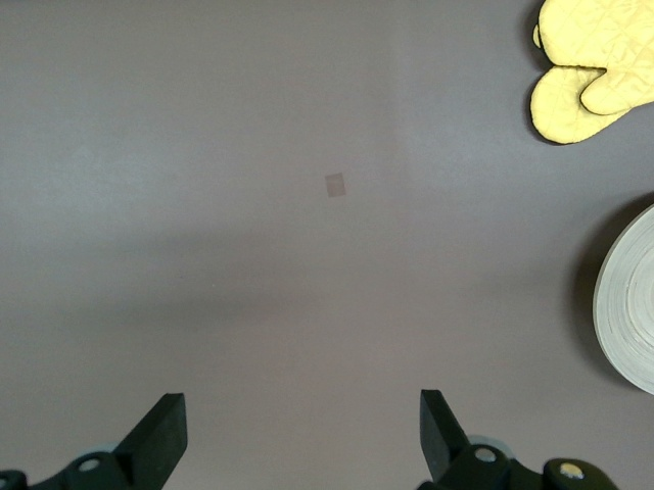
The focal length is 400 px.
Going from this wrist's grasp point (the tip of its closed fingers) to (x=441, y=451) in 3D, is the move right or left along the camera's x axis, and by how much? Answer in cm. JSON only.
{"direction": "right", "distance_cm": 4.4}

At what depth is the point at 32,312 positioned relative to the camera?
1.873ft

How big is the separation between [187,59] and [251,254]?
0.269m

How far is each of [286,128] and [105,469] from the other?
474mm

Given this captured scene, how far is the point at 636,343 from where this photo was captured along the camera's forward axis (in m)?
0.528

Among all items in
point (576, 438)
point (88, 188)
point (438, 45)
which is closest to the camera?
point (438, 45)

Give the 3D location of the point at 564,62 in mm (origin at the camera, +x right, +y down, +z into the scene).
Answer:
(287, -229, 480)

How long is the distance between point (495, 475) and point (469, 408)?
1.791 ft

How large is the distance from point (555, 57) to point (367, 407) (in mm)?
529

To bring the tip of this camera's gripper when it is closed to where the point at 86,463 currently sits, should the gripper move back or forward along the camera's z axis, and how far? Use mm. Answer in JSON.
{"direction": "back", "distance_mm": 61}

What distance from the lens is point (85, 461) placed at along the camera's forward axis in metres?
0.104

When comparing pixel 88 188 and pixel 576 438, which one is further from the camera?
pixel 576 438

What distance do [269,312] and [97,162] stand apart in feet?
1.022

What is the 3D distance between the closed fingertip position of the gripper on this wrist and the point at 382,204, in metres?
0.400

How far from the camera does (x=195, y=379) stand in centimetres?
58.3

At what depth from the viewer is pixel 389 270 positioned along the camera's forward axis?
55.0 cm

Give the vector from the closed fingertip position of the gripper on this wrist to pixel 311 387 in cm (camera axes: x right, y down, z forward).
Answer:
(-1.8, 14.1, 41.7)

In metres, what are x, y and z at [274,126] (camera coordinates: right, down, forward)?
(-0.074, -0.163, 0.522)

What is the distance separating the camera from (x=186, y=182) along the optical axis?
537 millimetres

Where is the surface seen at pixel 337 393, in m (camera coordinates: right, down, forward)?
(0.011, 0.212, 0.582)

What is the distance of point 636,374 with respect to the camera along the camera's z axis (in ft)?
1.719

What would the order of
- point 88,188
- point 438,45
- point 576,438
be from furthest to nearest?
point 576,438, point 88,188, point 438,45

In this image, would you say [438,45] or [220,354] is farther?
[220,354]

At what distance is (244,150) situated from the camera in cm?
52.8

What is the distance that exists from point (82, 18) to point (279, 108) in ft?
0.907

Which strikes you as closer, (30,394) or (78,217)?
(78,217)

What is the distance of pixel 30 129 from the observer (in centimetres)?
52.9
